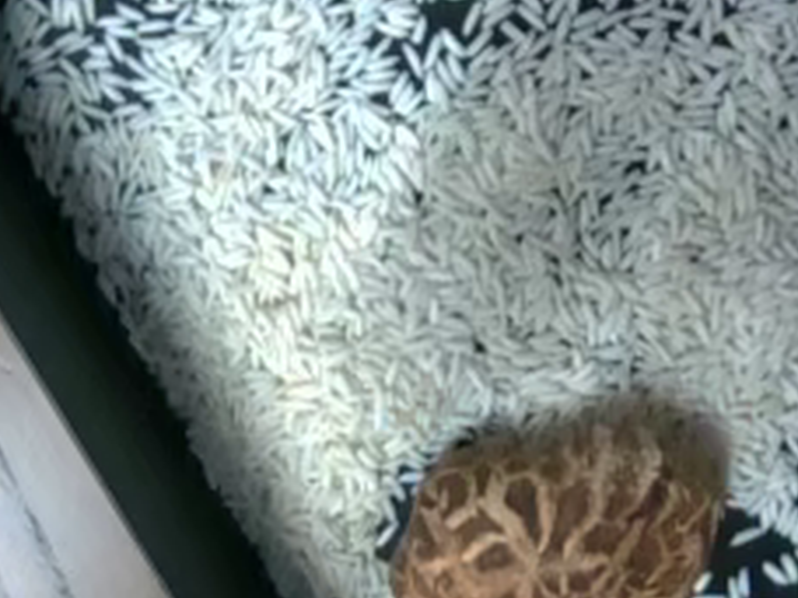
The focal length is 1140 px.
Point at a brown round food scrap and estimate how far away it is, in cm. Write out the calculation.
Position in the image: (561, 529)
Edges: (393, 578), (725, 490)
Size in the image = sqrt((725 - 393)^2 + (578 - 490)^2) = 343 px
True size: about 6.5 cm
Depth = focal length * true size / size in the image = 1140 * 6.5 / 343 = 21.6 cm
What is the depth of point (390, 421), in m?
0.23
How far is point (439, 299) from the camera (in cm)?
22.2
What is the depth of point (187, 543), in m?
0.23
